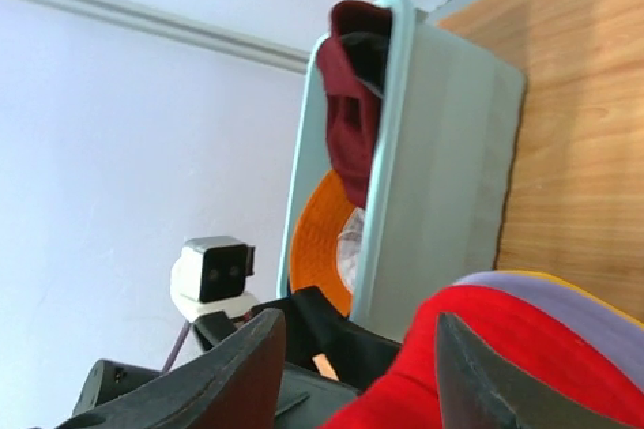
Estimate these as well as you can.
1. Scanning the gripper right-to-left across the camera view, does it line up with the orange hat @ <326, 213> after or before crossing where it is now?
After
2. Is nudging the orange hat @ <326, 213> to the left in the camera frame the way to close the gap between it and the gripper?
No
